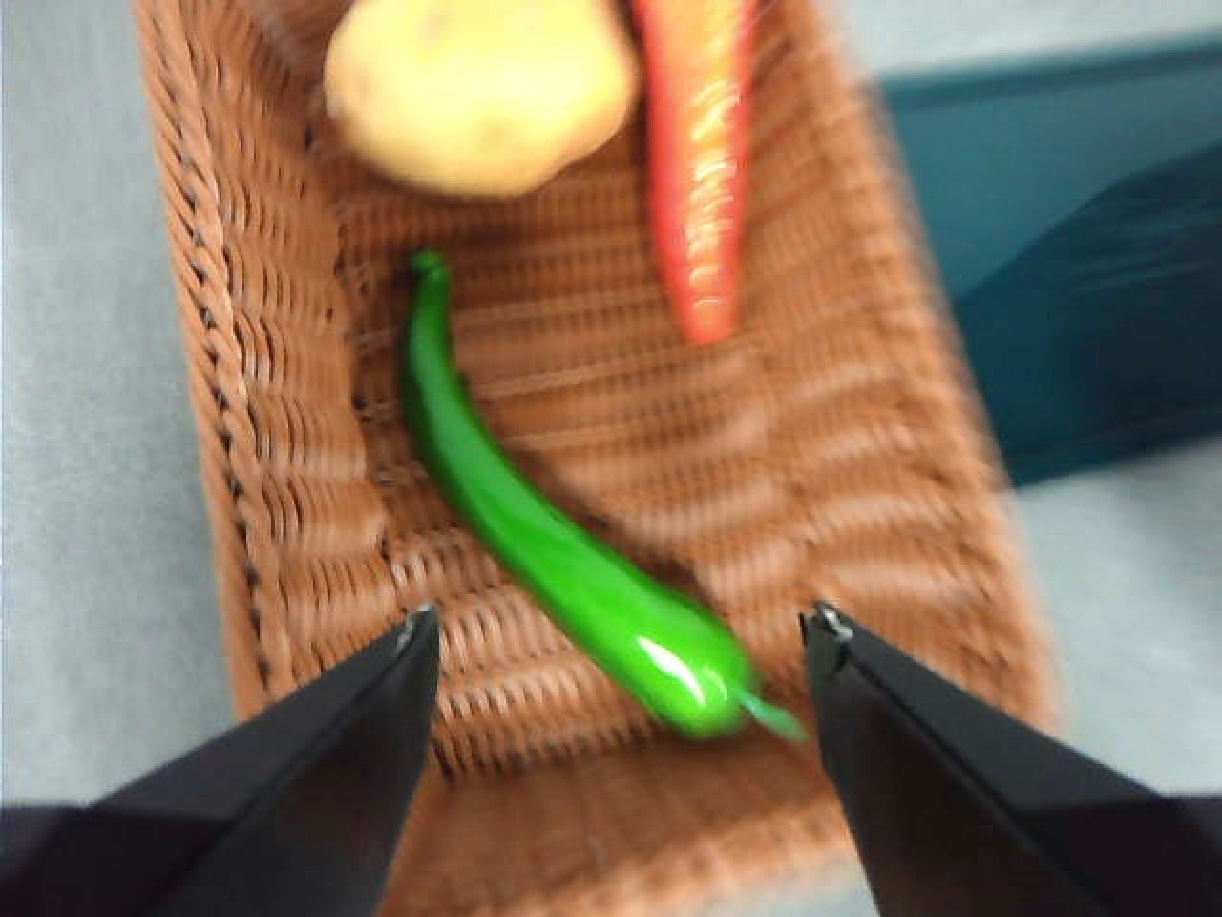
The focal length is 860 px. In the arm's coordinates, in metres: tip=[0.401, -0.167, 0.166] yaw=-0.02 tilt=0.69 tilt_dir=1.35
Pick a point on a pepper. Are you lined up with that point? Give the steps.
Pepper: at (646, 631)
Spot straight below the gripper: (552, 685)
Offset right in the image ≈ 0.022 m
Offset up in the image ≈ 0.012 m
Image right, in the arm's axes = (cos(yaw), sin(yaw)) = (cos(-0.02), sin(-0.02)) = (1.000, -0.020)
Image up, in the arm's axes = (-sin(yaw), cos(yaw)) = (0.020, 1.000)
Move = offset right · image right + offset up · image up = 0.022 · (1.000, -0.020) + 0.012 · (0.020, 1.000) = (0.022, 0.012) m
Goal = tip + move = (0.401, -0.167) + (0.022, 0.012) = (0.423, -0.155) m
Length of the move = √(0.022² + 0.012²) = 0.025 m
Lined up (within 0.02 m)? 0.025 ≥ 0.02, so no
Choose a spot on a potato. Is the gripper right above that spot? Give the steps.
Potato: at (464, 96)
Spot straight below the gripper: (552, 685)
Offset right in the image ≈ -0.033 m
Offset up in the image ≈ 0.157 m
Image right, in the arm's axes = (cos(yaw), sin(yaw)) = (cos(-0.02), sin(-0.02)) = (1.000, -0.020)
Image up, in the arm's axes = (-sin(yaw), cos(yaw)) = (0.020, 1.000)
Move = offset right · image right + offset up · image up = -0.033 · (1.000, -0.020) + 0.157 · (0.020, 1.000) = (-0.030, 0.158) m
Goal = tip + move = (0.401, -0.167) + (-0.030, 0.158) = (0.371, -0.009) m
Length of the move = √((-0.030)² + 0.158²) = 0.161 m
Lined up (within 0.02 m)? 0.161 ≥ 0.02, so no
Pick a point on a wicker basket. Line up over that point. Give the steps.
Wicker basket: at (783, 467)
Spot straight below the gripper: (552, 685)
Offset right in the image ≈ 0.073 m
Offset up in the image ≈ 0.069 m
Image right, in the arm's axes = (cos(yaw), sin(yaw)) = (cos(-0.02), sin(-0.02)) = (1.000, -0.020)
Image up, in the arm's axes = (-sin(yaw), cos(yaw)) = (0.020, 1.000)
Move = offset right · image right + offset up · image up = 0.073 · (1.000, -0.020) + 0.069 · (0.020, 1.000) = (0.074, 0.068) m
Goal = tip + move = (0.401, -0.167) + (0.074, 0.068) = (0.475, -0.099) m
Length of the move = √(0.074² + 0.068²) = 0.100 m
Lined up to begin with (within 0.02 m)? 0.100 ≥ 0.02, so no
